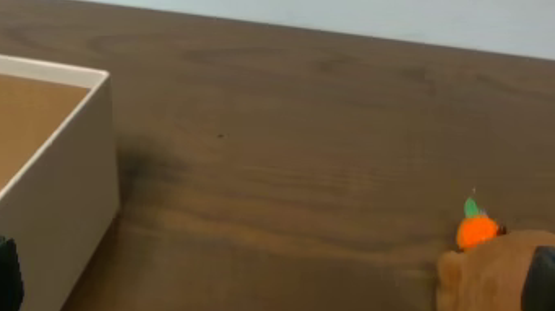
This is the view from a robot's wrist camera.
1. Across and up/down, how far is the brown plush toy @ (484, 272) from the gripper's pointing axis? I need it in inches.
It's 4.0 in to the right and 4.1 in down.
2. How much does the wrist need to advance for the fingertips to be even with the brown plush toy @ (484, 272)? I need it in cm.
Close to 11.4 cm.
